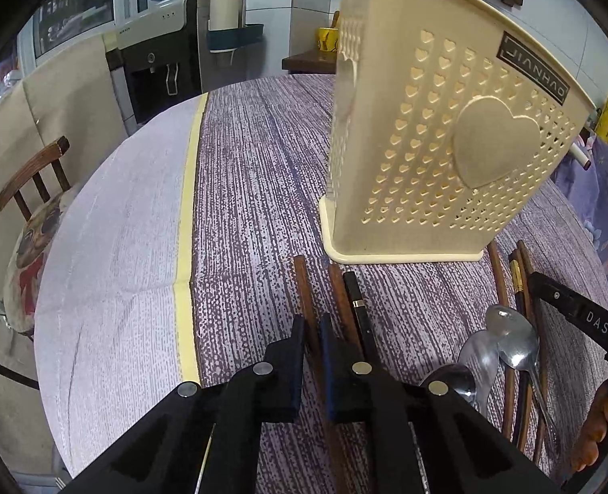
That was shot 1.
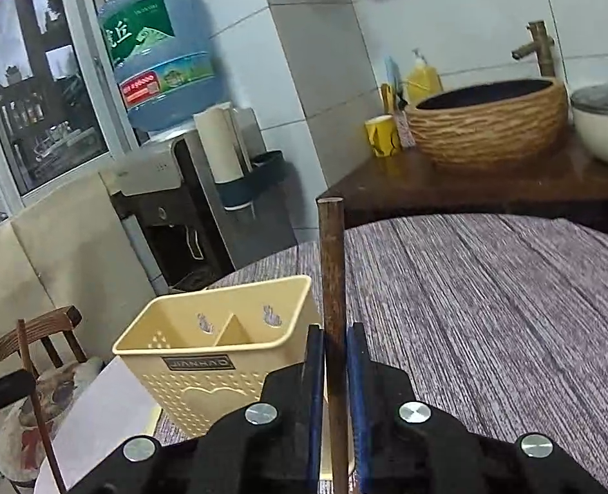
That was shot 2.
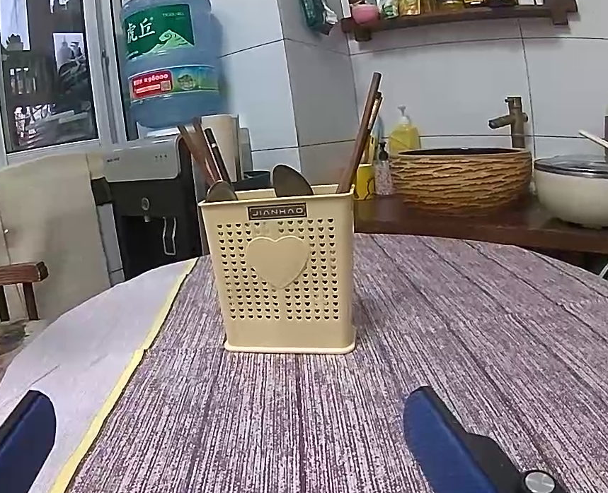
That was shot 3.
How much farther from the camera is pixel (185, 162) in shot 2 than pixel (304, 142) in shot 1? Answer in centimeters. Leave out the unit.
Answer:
61
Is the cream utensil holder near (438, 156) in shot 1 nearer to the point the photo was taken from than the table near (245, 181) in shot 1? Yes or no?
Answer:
yes
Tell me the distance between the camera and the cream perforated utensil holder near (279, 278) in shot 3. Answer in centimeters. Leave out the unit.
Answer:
40
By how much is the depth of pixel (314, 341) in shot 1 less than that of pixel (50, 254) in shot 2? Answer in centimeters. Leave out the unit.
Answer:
78
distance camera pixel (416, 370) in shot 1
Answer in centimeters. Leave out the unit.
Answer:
11
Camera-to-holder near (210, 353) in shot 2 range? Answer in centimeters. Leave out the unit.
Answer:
22
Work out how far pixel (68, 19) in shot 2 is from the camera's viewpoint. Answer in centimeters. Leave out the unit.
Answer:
88
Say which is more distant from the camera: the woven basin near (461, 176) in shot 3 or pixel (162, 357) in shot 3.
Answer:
woven basin near (461, 176) in shot 3
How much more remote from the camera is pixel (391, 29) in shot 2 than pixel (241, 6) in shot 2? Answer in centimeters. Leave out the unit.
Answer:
20
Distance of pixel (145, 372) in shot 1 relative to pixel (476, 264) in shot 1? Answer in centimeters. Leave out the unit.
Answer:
24
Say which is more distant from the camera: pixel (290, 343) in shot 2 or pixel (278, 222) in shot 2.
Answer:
pixel (278, 222) in shot 2
